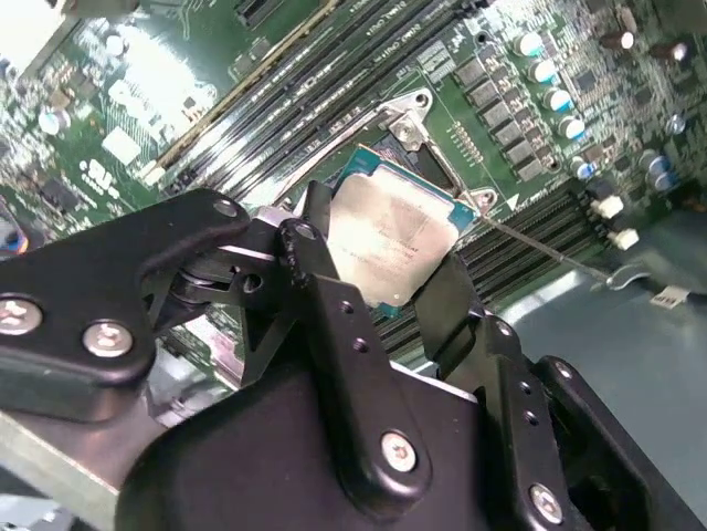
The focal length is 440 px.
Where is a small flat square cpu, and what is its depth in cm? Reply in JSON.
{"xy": [397, 227], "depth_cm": 14.1}
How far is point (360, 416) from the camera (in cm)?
6.3
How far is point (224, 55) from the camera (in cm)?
17.7
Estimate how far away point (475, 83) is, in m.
0.18
